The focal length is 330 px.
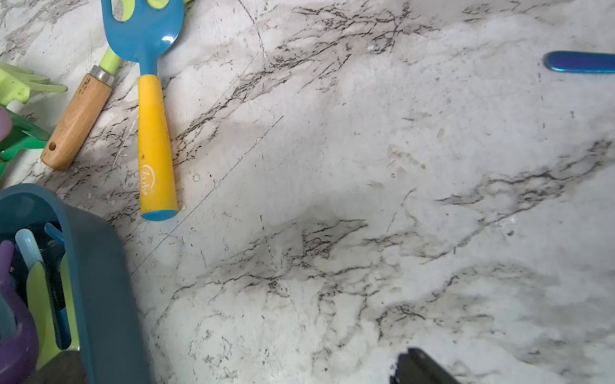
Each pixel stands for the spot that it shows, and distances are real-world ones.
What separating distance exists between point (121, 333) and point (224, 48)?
207mm

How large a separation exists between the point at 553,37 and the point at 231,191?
0.684ft

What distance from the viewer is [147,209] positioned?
20.8 centimetres

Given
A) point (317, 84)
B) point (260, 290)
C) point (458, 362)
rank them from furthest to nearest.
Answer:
1. point (317, 84)
2. point (260, 290)
3. point (458, 362)

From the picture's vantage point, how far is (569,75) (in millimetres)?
215

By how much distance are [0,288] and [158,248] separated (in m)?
0.110

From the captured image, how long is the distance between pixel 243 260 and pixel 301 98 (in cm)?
11.3

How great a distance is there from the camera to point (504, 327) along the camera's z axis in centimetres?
19.3

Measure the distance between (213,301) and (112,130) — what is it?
164 millimetres

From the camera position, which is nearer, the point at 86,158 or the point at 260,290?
the point at 260,290

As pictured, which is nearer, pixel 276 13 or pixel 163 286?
pixel 163 286

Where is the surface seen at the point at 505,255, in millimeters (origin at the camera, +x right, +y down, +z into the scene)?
(100, 31, 199)

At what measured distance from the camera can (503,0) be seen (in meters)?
0.230

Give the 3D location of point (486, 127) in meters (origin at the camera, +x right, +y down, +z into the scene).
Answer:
(0.099, -0.035, 0.215)

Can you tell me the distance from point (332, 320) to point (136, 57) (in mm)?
231

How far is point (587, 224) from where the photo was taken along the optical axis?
0.650 feet

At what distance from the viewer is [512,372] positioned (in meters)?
0.188

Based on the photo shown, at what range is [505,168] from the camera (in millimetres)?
209

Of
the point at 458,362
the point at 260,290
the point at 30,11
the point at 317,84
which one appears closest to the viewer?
the point at 458,362

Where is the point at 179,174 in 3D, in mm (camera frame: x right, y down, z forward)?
(-99, -13, 238)

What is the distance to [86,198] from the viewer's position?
0.247m

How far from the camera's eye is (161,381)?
207 mm

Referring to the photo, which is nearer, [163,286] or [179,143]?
[163,286]
